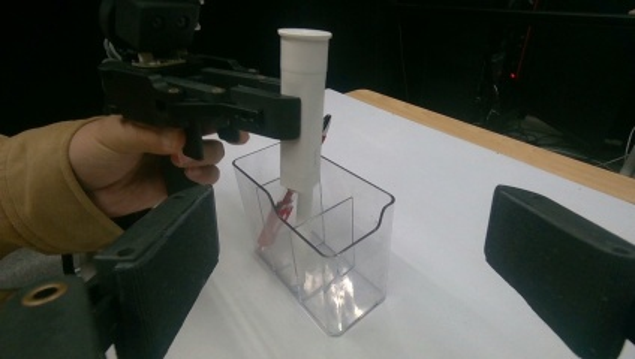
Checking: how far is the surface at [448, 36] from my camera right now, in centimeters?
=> It's roughly 152.9 cm from the lens.
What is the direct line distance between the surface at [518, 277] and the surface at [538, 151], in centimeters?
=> ~51.5 cm
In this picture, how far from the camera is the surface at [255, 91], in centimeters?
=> It's about 17.5 cm away.
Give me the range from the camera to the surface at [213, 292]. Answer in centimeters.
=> Estimated at 28.5 cm.
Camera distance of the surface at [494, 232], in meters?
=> It's 0.080 m away.
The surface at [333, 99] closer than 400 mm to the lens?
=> no
